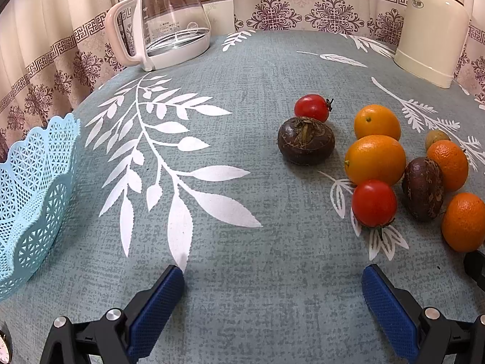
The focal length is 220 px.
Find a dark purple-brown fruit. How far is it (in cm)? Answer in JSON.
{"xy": [306, 141], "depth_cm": 14.1}
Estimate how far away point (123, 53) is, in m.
0.246
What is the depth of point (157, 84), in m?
0.253
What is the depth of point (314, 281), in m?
0.109
